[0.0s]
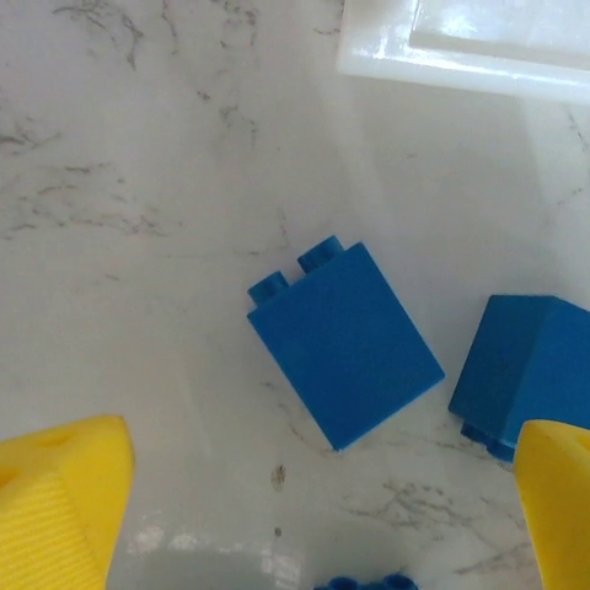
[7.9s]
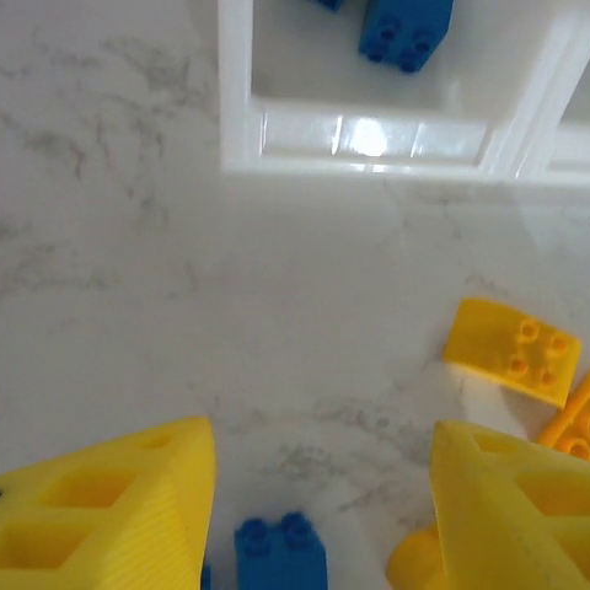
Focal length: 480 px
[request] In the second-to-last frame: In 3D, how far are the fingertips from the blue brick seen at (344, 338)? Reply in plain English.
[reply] Around 2.6 cm to the blue brick seen at (344, 338).
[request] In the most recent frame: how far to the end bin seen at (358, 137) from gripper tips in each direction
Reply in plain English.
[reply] 1.2 cm right, 3.4 cm up and 12.1 cm forward to reach the end bin seen at (358, 137).
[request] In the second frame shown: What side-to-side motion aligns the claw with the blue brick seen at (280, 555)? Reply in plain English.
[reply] For the blue brick seen at (280, 555): 1.5 cm left.
